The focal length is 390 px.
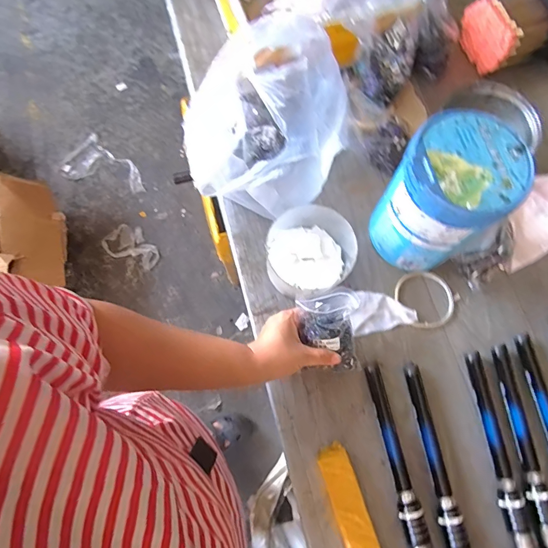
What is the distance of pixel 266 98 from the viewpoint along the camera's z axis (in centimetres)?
44.9

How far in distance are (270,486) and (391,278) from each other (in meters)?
0.56

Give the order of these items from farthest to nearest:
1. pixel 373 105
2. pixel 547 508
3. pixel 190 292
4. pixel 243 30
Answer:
pixel 190 292 > pixel 373 105 > pixel 243 30 > pixel 547 508

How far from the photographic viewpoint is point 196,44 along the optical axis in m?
0.69

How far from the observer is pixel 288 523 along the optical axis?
83.2 centimetres

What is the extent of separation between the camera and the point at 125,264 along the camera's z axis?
1.38 metres

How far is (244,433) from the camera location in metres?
1.20

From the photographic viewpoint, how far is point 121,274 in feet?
4.52

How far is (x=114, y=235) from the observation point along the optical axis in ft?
4.59

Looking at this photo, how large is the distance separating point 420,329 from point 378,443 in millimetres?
163

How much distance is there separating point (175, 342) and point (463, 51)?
2.150 feet

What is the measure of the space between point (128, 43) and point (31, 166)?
66.2 centimetres

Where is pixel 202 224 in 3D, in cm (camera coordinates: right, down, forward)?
(-26.1, -18.0, 143.2)

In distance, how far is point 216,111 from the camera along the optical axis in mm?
585

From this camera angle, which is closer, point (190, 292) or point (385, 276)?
point (385, 276)

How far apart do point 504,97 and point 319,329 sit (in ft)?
1.55

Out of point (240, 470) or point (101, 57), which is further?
point (101, 57)

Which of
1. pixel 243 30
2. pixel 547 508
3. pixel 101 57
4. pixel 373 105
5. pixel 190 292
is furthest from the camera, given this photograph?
pixel 101 57

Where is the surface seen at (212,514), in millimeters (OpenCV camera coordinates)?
(-56, 217, 351)

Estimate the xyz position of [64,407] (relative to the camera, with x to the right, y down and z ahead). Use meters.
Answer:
(-0.097, 0.062, 0.181)

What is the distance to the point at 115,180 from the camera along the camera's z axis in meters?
1.46

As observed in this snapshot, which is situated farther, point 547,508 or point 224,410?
point 224,410

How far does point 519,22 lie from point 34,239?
48.59 inches
